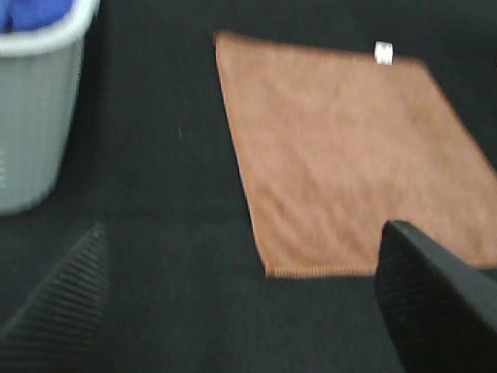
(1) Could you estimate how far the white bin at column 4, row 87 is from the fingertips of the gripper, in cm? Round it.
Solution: 20
